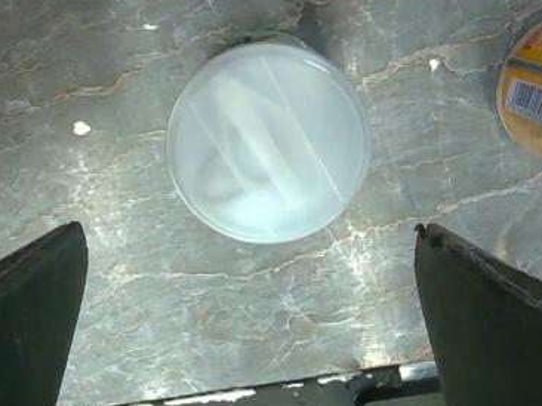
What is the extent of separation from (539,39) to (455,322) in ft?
0.512

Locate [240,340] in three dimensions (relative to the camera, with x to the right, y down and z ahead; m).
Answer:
(-0.016, 0.069, 0.297)

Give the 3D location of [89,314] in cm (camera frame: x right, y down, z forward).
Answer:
(-9.1, 5.6, 28.9)

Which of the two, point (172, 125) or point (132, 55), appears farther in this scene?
point (132, 55)

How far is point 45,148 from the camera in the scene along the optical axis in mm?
258

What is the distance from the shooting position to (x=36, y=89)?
24.8 centimetres

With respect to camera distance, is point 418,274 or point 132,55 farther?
point 132,55

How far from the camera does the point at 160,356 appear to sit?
299mm

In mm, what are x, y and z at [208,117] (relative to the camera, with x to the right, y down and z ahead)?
(-20, -27, 184)

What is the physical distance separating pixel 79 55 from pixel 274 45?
0.348 ft

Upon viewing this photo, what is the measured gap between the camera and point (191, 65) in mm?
247

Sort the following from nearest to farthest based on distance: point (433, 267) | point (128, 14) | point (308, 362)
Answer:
point (433, 267), point (128, 14), point (308, 362)

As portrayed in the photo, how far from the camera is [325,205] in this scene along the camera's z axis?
0.197 meters

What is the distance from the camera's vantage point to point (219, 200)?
19.6 centimetres

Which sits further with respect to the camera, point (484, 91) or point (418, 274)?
point (484, 91)

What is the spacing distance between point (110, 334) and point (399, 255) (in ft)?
0.491

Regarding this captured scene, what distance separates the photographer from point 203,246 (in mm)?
278

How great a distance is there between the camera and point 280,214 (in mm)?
197

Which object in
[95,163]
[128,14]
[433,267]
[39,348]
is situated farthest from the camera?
[95,163]

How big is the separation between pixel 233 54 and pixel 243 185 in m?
0.043

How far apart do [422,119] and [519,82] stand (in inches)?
1.66

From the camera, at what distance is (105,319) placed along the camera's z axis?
0.953 ft

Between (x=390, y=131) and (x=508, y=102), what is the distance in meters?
0.050
